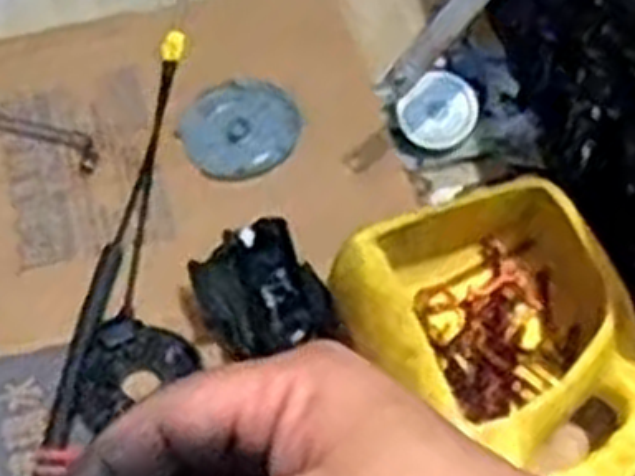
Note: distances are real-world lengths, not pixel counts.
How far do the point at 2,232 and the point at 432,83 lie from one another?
373mm

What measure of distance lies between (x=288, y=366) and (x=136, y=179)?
751mm

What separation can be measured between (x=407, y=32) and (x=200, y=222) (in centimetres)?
28.7

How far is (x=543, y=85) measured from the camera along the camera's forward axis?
105.9 cm

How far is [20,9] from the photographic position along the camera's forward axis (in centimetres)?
123.2

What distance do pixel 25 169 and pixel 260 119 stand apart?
20.1cm

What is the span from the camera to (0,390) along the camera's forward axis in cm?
92.3

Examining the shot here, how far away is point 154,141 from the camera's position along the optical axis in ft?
3.484

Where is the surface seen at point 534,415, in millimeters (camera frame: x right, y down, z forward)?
(143, 118, 827)

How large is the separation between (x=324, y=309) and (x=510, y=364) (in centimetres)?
13.9

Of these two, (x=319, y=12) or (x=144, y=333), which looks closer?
(x=144, y=333)

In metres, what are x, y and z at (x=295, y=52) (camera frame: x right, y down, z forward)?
(-0.020, -0.162, 1.108)

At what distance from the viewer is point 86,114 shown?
1077 millimetres

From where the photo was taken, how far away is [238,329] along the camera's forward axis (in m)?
0.895

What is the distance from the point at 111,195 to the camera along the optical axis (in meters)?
1.029

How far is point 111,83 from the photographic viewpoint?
1096mm

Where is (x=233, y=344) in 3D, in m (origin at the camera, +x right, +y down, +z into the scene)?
(-0.061, 0.078, 0.906)

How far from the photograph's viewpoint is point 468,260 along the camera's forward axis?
959 mm

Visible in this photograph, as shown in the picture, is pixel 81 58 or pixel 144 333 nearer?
pixel 144 333

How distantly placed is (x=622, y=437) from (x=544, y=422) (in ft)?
0.180
